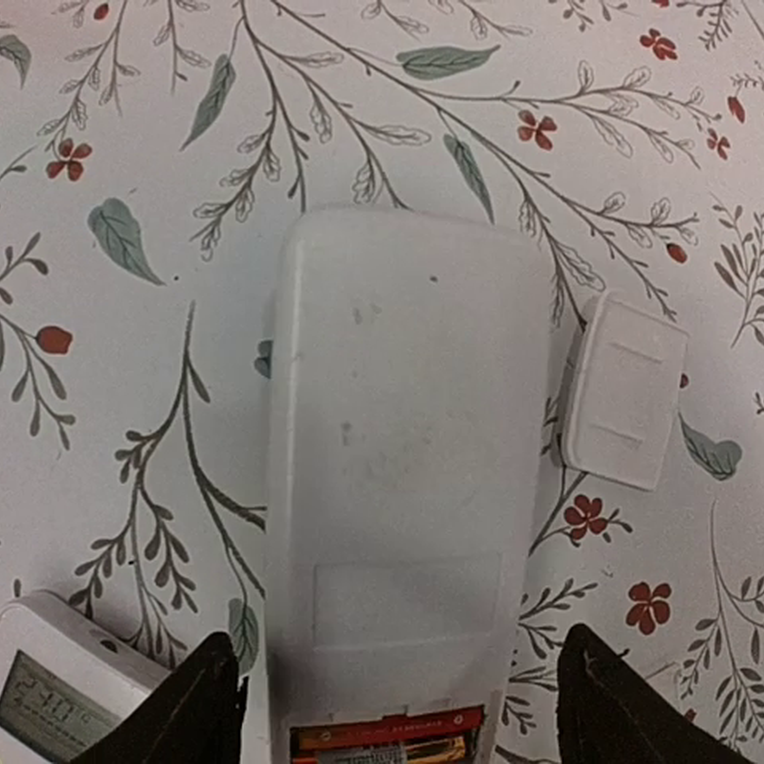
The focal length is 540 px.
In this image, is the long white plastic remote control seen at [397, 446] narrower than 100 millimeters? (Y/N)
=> Y
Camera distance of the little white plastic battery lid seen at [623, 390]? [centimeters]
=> 14.2 centimeters
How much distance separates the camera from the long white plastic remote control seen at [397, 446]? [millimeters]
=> 97 millimeters
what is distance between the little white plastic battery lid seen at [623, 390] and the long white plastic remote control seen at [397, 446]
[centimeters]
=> 7.8 centimeters
